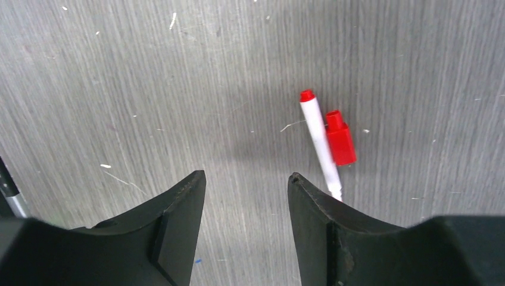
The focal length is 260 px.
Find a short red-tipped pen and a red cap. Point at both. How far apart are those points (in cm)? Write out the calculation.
Short red-tipped pen: pixel (320, 143), depth ~ 16.2 cm
Red cap: pixel (340, 138), depth ~ 15.6 cm
Gap in the image plane ~ 1.1 cm
Depth gap = 16.2 - 15.6 = 0.6 cm
Straight-line distance = sqrt(gap in the image plane**2 + depth gap**2) = sqrt(1.1**2 + 0.6**2) = 1.3 cm
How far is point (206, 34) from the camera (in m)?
0.15
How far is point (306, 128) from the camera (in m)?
0.17
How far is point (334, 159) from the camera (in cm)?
16.4
